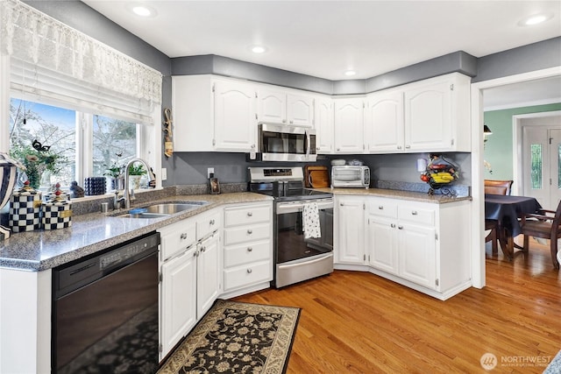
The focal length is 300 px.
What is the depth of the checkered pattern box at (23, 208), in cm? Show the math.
Endpoints: (21, 189), (21, 232)
True span ≈ 21.0 cm
Span in pixels = 232 − 189 = 43 px
Depth = focal length × true span ÷ span in pixels = 300 × 21.0 ÷ 43 = 146.5 cm
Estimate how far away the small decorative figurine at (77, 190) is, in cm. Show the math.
Endpoints: (75, 180), (75, 198)
True span ≈ 11.5 cm
Span in pixels = 198 − 180 = 18 px
Depth = focal length × true span ÷ span in pixels = 300 × 11.5 ÷ 18 = 191.7 cm
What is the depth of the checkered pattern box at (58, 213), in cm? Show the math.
Endpoints: (41, 215), (71, 215)
True span ≈ 15.5 cm
Span in pixels = 71 − 41 = 30 px
Depth = focal length × true span ÷ span in pixels = 300 × 15.5 ÷ 30 = 155.0 cm
